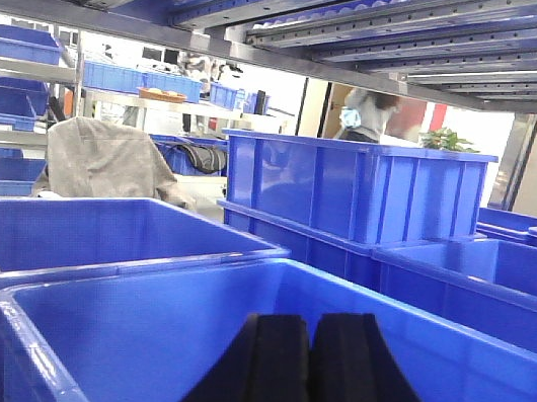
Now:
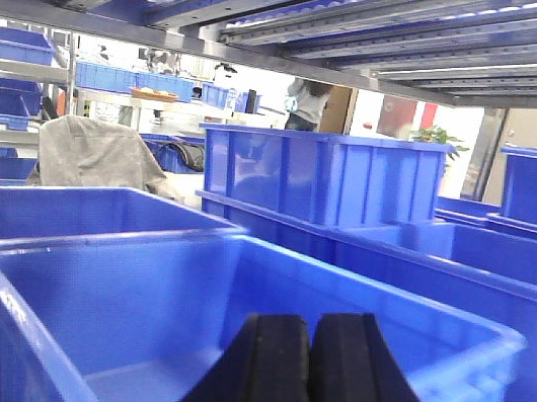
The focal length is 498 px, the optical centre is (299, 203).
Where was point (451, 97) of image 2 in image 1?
[480, 102]
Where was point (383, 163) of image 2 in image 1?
[426, 175]
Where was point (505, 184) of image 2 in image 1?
out of view
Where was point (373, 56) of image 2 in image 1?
[410, 59]
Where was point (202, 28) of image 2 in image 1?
[228, 29]
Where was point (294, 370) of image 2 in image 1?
on the gripper
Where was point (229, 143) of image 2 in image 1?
[255, 151]
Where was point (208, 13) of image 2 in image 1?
[242, 13]
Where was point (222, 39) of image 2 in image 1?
[249, 41]
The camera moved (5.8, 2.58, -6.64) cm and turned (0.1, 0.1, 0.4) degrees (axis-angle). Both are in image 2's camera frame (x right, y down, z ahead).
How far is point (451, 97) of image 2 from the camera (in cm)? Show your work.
In image 1: (480, 102)
Lens distortion: small
Corrected for the turn = (480, 102) rotated by (-0.1, -0.1, -0.4) degrees = (478, 102)
Parallax in x = 478 - 451 = 27 px
Pixels from centre = 478 - 299 = 179 px
Depth = (focal length * move right - pixels from centre * move ahead) / parallax = (498 * 5.8 - 179 * (-6.64)) / 27 = (2888.4 - (-1188.56)) / 27 = 4076.96 / 27 = 151.0 cm
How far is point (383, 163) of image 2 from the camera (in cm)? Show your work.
In image 1: (426, 175)
Lens distortion: small
Corrected for the turn = (426, 175) rotated by (-0.1, -0.1, -0.4) degrees = (425, 175)
Parallax in x = 425 - 383 = 42 px
Pixels from centre = 425 - 299 = 126 px
Depth = (focal length * move right - pixels from centre * move ahead) / parallax = (498 * 5.8 - 126 * (-6.64)) / 42 = (2888.4 - (-836.64)) / 42 = 3725.04 / 42 = 88.7 cm
